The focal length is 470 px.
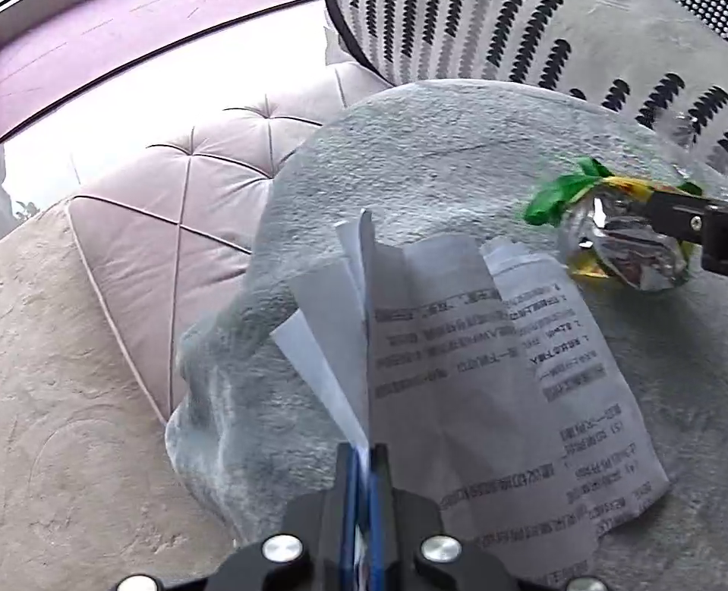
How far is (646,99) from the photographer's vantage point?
433 millimetres

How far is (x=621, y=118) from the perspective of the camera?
0.344 metres

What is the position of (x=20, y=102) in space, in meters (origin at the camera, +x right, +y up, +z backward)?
(-1.062, 0.642, -1.071)

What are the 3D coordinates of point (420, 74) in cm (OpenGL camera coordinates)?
(10.0, 39.3, -75.6)

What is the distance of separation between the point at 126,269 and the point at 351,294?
579 mm

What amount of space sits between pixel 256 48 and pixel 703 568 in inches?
52.57

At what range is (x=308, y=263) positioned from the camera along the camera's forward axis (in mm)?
243

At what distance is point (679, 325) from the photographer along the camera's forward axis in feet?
0.782

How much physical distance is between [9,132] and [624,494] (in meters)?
1.513

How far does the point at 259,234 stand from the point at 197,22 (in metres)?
1.372

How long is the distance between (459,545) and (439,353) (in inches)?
3.56

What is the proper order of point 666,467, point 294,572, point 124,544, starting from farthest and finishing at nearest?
point 124,544, point 666,467, point 294,572

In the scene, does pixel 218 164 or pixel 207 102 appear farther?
pixel 207 102

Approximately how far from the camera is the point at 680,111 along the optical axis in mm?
405

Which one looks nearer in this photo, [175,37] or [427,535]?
[427,535]

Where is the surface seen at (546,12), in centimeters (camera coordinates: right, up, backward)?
(23.3, 37.2, -48.7)

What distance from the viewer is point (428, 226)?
260 millimetres

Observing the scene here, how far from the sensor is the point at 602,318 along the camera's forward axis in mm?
238

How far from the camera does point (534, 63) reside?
0.541m

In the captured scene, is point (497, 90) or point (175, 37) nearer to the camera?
point (497, 90)

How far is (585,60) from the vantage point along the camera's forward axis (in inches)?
18.71

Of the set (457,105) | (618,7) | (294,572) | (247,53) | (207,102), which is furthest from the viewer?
(247,53)

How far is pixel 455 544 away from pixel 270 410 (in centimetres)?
14.5
